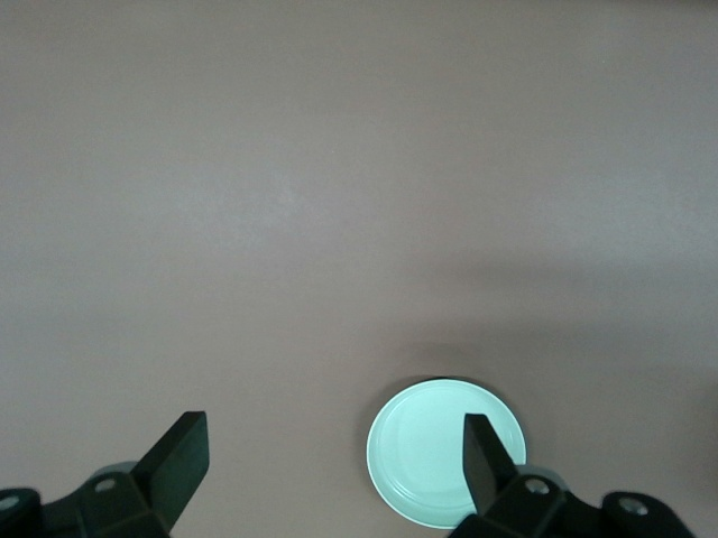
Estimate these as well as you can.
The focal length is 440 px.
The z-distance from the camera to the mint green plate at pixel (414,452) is 0.545m.
